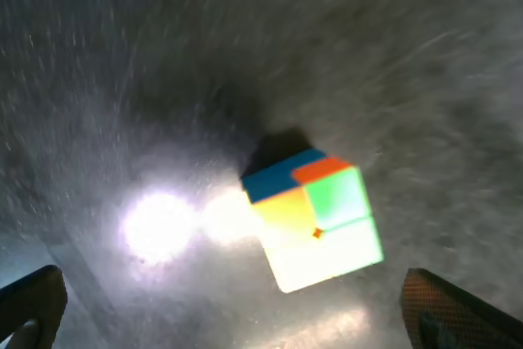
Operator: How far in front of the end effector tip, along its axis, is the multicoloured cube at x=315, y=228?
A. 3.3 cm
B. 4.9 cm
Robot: B. 4.9 cm
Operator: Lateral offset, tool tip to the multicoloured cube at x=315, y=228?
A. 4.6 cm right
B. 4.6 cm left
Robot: A. 4.6 cm right
